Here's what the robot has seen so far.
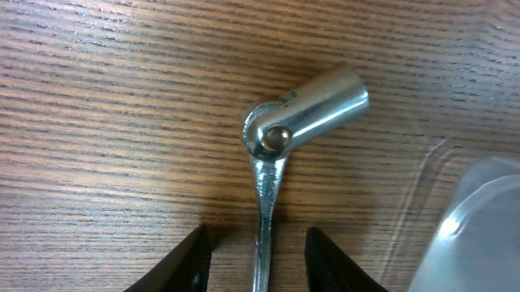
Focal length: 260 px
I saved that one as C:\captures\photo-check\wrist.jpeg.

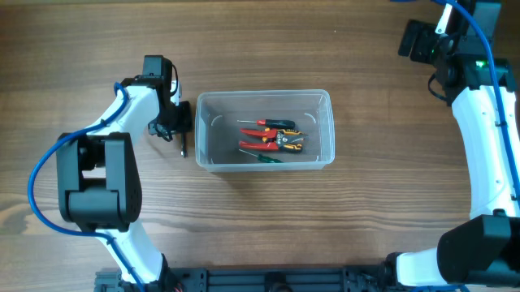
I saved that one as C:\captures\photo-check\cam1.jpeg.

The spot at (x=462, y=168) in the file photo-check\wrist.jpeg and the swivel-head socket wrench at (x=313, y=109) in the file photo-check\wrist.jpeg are 70 mm apart.
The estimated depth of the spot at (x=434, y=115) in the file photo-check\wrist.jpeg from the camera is 91 mm.
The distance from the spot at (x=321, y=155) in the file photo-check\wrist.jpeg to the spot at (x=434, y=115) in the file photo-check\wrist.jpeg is 42 mm.
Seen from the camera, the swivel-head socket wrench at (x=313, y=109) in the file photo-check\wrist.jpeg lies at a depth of 73 mm.
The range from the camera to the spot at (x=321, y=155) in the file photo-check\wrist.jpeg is 91 mm.
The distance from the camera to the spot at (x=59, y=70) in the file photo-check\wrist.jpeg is 75 mm.
